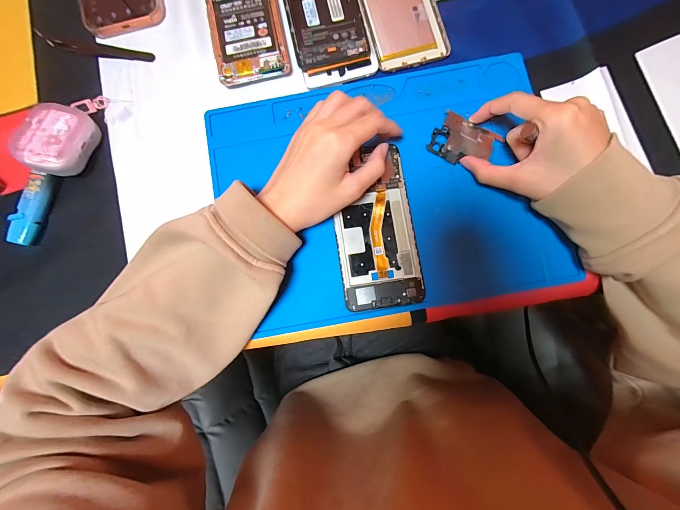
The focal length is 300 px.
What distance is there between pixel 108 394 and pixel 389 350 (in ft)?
1.15

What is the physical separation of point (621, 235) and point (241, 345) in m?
0.31

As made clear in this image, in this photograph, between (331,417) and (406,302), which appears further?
(331,417)

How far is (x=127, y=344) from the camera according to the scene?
0.22m

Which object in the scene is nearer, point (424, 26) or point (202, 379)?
point (202, 379)

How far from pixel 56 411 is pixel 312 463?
0.21 metres

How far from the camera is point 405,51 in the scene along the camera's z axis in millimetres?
301

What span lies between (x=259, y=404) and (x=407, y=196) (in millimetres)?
493

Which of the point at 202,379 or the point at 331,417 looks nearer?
the point at 202,379

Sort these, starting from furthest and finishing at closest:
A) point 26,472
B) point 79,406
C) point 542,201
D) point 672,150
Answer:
point 672,150, point 542,201, point 79,406, point 26,472

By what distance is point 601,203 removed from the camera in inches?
8.74

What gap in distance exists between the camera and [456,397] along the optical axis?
37.2 centimetres

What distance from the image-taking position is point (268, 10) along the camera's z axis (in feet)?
0.99

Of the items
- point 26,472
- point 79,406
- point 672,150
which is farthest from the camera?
point 672,150

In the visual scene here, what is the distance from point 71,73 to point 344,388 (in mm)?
485

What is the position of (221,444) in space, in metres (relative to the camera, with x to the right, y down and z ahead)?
(-0.187, 0.299, 0.472)

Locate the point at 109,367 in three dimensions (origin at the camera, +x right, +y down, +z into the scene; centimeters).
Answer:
(-16.5, 8.1, 21.4)

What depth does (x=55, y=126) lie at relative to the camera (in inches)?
10.62

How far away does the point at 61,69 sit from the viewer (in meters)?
0.31

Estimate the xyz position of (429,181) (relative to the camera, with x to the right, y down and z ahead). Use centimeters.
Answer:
(8.5, -6.9, 28.2)

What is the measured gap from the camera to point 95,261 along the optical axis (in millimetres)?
290

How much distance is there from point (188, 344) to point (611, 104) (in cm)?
44.0

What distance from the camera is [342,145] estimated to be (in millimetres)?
222
